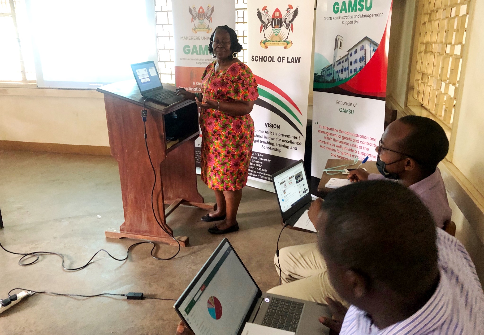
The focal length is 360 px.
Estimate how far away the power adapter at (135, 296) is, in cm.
211.3
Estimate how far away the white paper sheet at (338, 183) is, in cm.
193.2
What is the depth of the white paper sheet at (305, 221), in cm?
172.7
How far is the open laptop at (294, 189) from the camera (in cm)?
190.7
